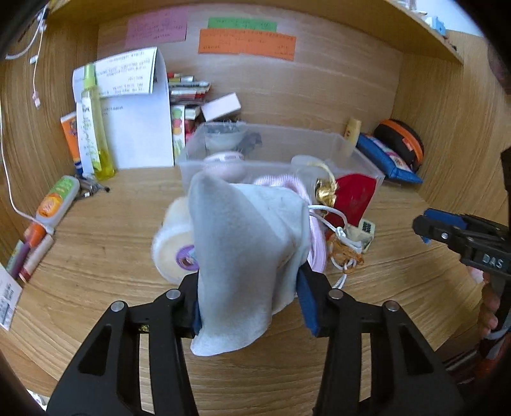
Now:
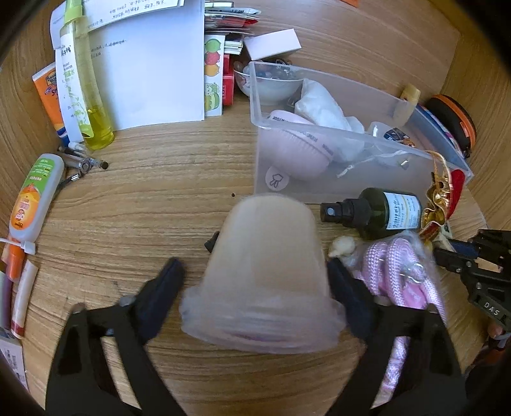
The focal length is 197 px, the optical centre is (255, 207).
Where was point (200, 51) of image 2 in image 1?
[168, 118]
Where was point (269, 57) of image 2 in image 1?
[219, 118]
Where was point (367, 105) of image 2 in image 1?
[295, 143]
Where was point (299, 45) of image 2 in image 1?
[239, 106]
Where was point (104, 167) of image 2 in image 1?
[107, 190]
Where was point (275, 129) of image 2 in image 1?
[186, 164]
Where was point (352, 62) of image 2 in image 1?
[295, 109]
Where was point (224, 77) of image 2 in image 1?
[186, 135]
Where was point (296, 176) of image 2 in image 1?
hidden
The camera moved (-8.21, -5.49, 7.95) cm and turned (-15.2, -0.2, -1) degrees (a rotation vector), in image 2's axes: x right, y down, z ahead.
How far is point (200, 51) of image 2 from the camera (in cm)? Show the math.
In image 1: (168, 118)
Lens distortion: too large to triangulate
Depth: about 15.2 cm
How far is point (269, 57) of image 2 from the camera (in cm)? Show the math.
In image 1: (219, 118)
Lens distortion: too large to triangulate
Depth: about 20.7 cm
